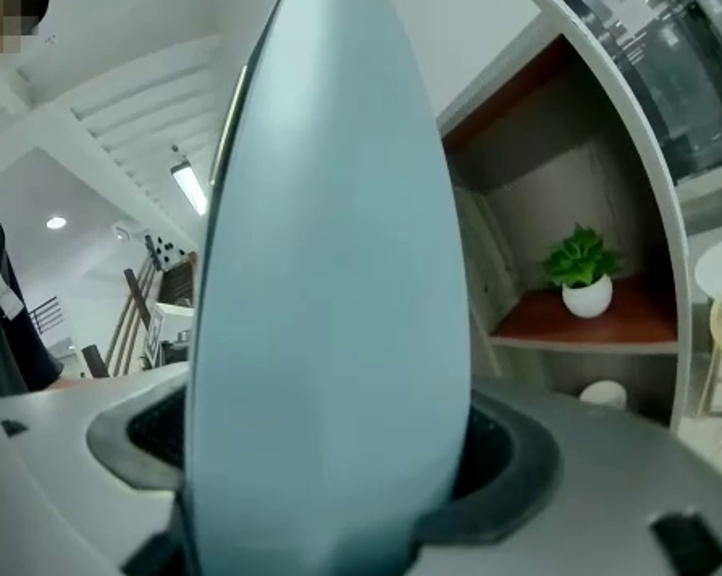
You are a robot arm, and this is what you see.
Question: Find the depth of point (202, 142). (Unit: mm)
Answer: Maybe 1871 mm.

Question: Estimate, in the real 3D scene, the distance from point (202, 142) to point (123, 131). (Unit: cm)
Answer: The distance is about 85.4 cm.

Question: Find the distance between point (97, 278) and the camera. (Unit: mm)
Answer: The camera is 2731 mm from point (97, 278).

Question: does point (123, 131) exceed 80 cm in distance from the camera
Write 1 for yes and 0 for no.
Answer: 1

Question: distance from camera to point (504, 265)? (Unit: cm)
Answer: I'd say 40.7 cm.

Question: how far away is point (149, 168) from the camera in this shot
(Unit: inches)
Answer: Close to 66.4 in.

